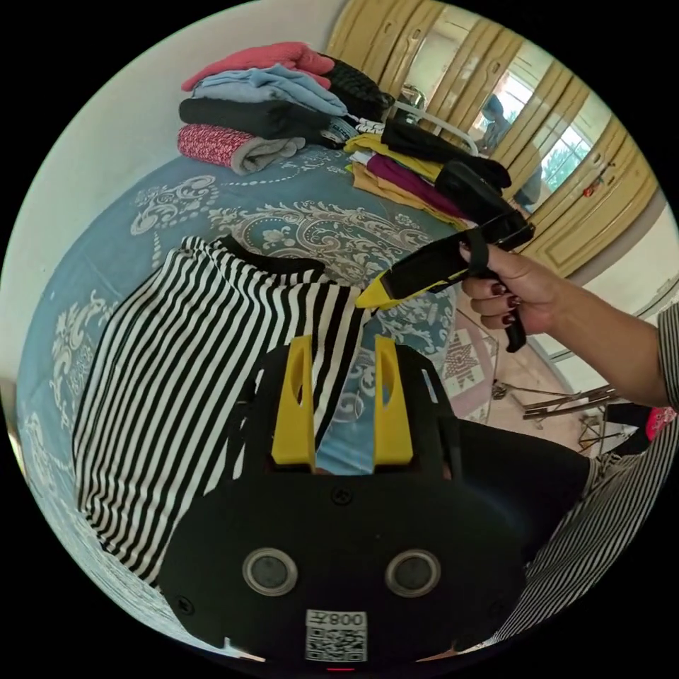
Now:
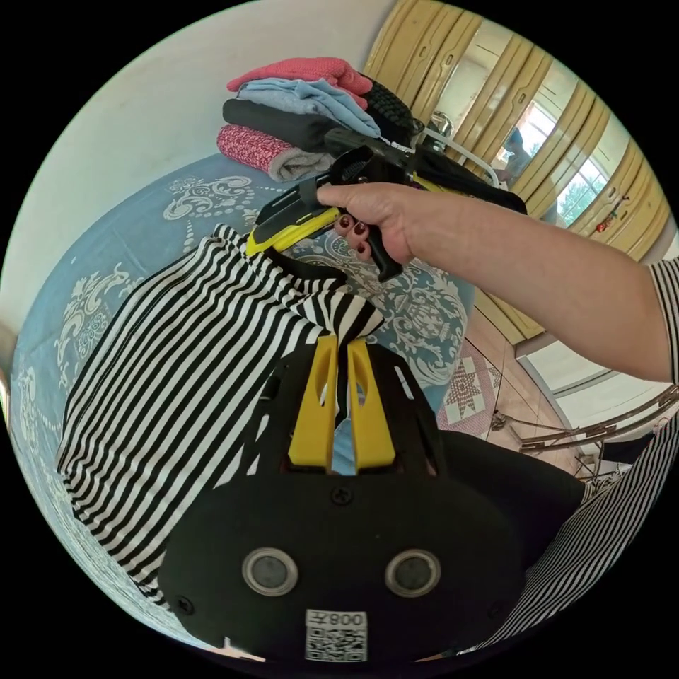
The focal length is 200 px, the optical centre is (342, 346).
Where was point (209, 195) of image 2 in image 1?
[174, 201]
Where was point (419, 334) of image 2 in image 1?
[405, 321]
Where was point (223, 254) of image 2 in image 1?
[190, 262]
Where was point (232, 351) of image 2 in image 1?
[213, 363]
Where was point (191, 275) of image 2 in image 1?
[161, 291]
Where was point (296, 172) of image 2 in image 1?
[260, 162]
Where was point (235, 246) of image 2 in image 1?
[202, 251]
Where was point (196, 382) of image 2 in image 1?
[184, 401]
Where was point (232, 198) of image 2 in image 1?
[196, 200]
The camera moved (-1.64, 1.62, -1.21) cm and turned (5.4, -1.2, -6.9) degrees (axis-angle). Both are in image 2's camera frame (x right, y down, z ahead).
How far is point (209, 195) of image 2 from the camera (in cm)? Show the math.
In image 1: (174, 201)
Lens distortion: too large to triangulate
Depth by eye: about 29.9 cm
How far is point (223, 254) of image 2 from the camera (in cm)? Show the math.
In image 1: (190, 262)
Lens distortion: too large to triangulate
Depth by eye: about 24.0 cm
